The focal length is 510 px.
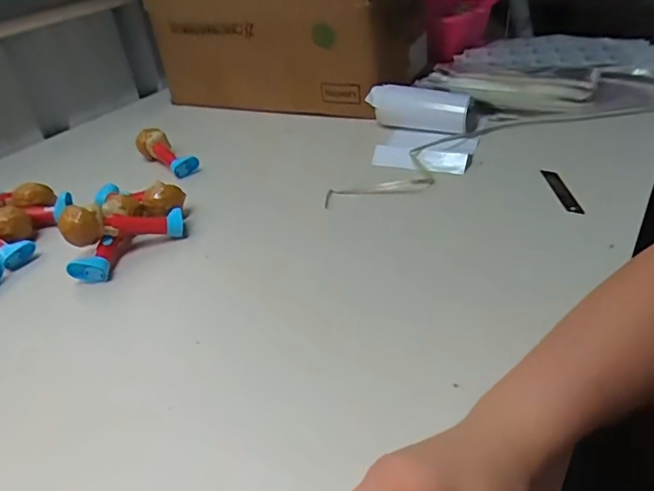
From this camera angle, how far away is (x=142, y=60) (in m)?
0.997

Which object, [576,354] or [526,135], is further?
[526,135]

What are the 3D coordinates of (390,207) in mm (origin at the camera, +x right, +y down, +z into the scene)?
(83, -49, 660)

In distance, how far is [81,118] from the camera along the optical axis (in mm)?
920

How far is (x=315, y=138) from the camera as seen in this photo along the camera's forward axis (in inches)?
35.95

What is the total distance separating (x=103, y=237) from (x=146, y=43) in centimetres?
56.8

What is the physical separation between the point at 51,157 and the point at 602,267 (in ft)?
3.185

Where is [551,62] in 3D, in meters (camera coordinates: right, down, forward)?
(0.394, -0.321, 0.892)

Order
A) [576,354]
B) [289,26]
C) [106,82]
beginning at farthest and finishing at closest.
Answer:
[106,82] → [289,26] → [576,354]

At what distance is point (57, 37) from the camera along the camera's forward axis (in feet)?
2.585

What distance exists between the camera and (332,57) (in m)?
0.763

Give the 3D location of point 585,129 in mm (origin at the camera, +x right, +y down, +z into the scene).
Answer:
(391, -175, 770)

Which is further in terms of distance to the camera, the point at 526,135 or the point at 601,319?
the point at 526,135

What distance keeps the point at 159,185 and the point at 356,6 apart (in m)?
0.342

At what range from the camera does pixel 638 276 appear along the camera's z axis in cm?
34.8

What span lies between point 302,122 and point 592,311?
2.132ft

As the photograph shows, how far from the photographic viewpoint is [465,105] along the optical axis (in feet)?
2.402

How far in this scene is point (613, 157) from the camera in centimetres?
81.1

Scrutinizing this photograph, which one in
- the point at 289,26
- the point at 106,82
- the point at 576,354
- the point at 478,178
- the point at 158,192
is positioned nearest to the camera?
the point at 576,354

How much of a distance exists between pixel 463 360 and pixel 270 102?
1.803 feet

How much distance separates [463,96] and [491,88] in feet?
0.370

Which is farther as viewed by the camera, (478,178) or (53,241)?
(478,178)

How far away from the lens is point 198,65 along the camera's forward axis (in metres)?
0.904
